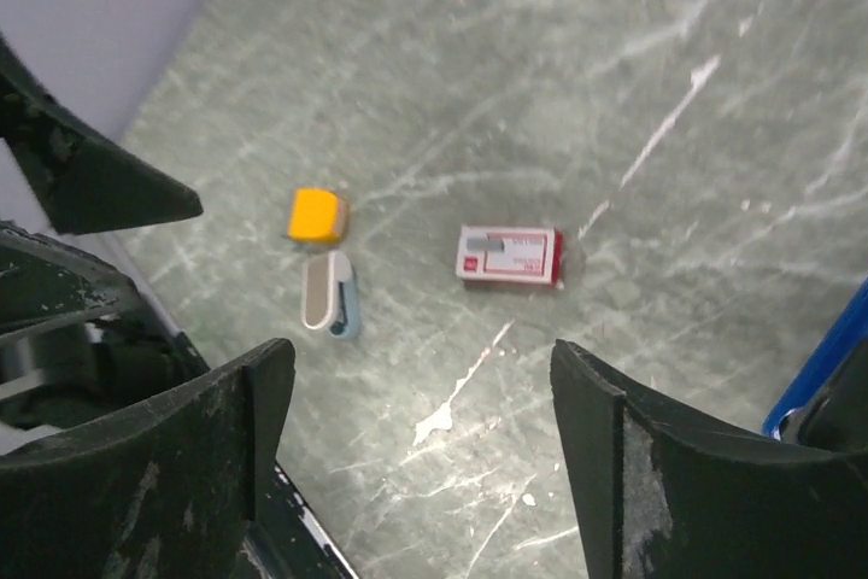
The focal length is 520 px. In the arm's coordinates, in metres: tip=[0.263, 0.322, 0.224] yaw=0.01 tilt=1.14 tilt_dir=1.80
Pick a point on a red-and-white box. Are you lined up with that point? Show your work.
Red-and-white box: at (504, 253)
Where the gripper would land if lowered straight down: (574, 380)
Offset right in the image ≈ -0.040 m
Offset up in the image ≈ 0.085 m
Image right, in the arm's axes = (cos(yaw), sin(yaw)) = (cos(0.01), sin(0.01)) = (1.000, 0.010)
Image up, in the arm's axes = (-sin(yaw), cos(yaw)) = (-0.010, 1.000)
Move = offset right × image right + offset up × image up = -0.040 × (1.000, 0.010) + 0.085 × (-0.010, 1.000) = (-0.041, 0.085) m
Target = tip + move = (0.263, 0.322) + (-0.041, 0.085) = (0.222, 0.407) m
Length of the move = √((-0.041)² + 0.085²) = 0.094 m
Lined up (within 0.02 m)? 0.094 ≥ 0.02, so no
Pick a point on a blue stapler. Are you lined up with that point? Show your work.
Blue stapler: at (838, 409)
Where the gripper would land if lowered straight down: (574, 380)
Offset right in the image ≈ 0.128 m
Offset up in the image ≈ -0.016 m
Image right, in the arm's axes = (cos(yaw), sin(yaw)) = (cos(0.01), sin(0.01)) = (1.000, 0.010)
Image up, in the arm's axes = (-sin(yaw), cos(yaw)) = (-0.010, 1.000)
Move = offset right × image right + offset up × image up = 0.128 × (1.000, 0.010) + (-0.016) × (-0.010, 1.000) = (0.128, -0.015) m
Target = tip + move = (0.263, 0.322) + (0.128, -0.015) = (0.391, 0.307) m
Length of the move = √(0.128² + (-0.015)²) = 0.129 m
Lined up (within 0.02 m)? 0.129 ≥ 0.02, so no
